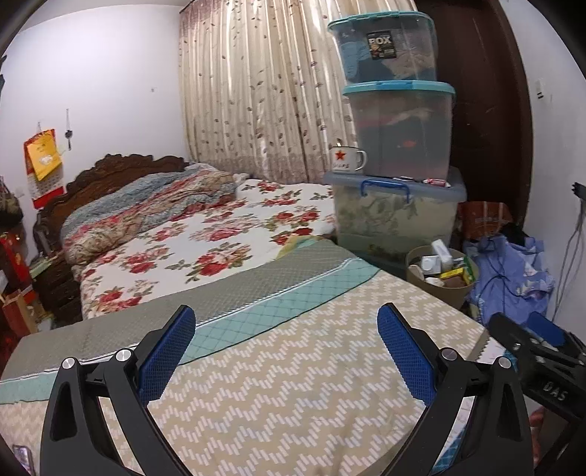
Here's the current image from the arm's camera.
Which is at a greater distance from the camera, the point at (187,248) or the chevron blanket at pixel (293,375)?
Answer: The point at (187,248).
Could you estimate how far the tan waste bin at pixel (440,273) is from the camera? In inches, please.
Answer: 19 in.
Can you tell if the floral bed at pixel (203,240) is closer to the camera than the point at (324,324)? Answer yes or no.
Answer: No.
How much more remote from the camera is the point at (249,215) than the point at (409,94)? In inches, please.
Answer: 29 in.
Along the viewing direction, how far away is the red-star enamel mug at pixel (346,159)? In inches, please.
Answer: 27 in.
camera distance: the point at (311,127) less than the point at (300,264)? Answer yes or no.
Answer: No.
